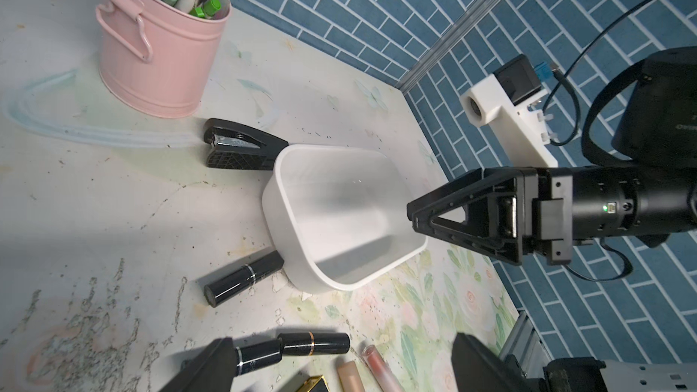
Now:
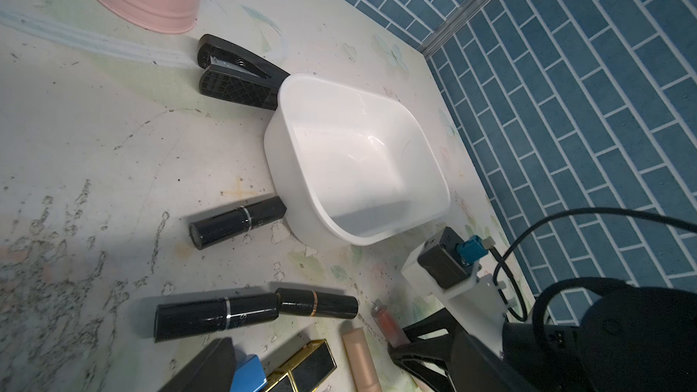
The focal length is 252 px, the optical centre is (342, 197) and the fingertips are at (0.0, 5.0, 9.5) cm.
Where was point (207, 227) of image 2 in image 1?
[219, 288]
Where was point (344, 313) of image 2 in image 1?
[338, 348]
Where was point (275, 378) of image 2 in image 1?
out of view
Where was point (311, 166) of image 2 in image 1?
[303, 219]
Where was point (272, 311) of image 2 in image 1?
[276, 355]
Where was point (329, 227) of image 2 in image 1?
[320, 279]
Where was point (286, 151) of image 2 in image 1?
[281, 212]
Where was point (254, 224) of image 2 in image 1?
[257, 279]
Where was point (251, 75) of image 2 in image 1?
[249, 148]
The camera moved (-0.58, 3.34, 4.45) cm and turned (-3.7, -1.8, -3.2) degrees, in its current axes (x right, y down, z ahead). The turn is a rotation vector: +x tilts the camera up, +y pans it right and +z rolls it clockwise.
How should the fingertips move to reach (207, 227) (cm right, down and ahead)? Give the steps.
In image 1: (219, 288)
Lens distortion: small, but non-square pixels can throw off triangulation
Depth by eye: about 18.3 cm
Right of the camera: about -9.8 cm
Down from the camera: about 2.0 cm
From the fingertips = (right, down, depth) - fingertips = (-9.8, 2.0, 18.3) - (0.0, 5.0, 9.5) = (-9.8, -3.0, 8.8) cm
If I closed now, would that point be between the fingertips? no
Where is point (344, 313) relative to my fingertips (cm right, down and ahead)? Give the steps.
In image 1: (338, 348)
Lens distortion: small, but non-square pixels can throw off triangulation
Depth by eye: about 23.2 cm
Right of the camera: about 0.2 cm
Down from the camera: about 10.0 cm
From the fingertips = (right, down, depth) - fingertips = (0.2, 10.0, 23.2) - (0.0, 5.0, 9.5) = (0.2, 5.0, 13.7) cm
If I closed now, would that point be between the fingertips? no
